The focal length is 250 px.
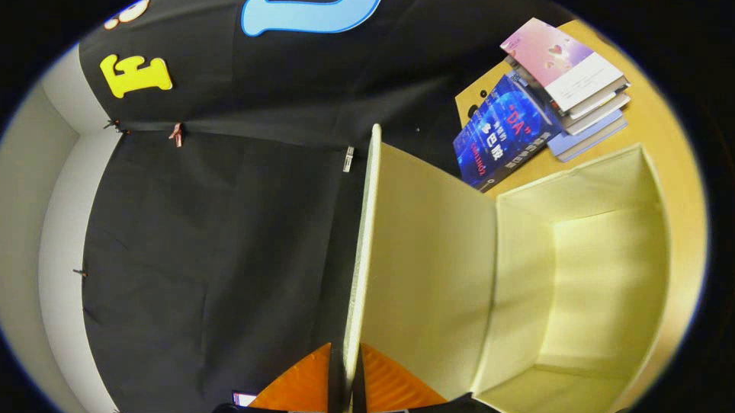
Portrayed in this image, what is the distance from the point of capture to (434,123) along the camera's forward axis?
0.876 meters

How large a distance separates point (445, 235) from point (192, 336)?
0.885 m

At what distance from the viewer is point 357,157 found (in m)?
0.974

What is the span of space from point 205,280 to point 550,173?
3.219 ft

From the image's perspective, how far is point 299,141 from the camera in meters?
0.919

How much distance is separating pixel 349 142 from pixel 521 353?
0.915m

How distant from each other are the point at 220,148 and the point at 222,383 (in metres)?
1.021

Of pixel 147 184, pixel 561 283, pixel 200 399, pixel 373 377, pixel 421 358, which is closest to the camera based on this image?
pixel 373 377

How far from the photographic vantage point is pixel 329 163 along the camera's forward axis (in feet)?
3.088

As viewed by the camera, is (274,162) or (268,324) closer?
(268,324)

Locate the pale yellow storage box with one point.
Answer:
[585,279]

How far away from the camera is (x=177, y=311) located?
0.597 metres

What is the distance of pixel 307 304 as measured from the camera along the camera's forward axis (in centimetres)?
75.3

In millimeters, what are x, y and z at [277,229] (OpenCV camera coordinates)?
(-307, 85, 809)

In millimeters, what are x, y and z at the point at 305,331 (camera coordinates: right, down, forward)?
(-205, 476, 718)

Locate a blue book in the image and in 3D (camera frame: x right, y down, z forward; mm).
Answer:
(502,138), at (256, -158, 415)

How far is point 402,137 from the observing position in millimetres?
945

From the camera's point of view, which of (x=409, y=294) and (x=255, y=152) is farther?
(x=255, y=152)

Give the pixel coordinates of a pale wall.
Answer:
(17, 210)

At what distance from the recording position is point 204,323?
617 millimetres

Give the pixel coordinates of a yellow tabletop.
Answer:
(677, 142)
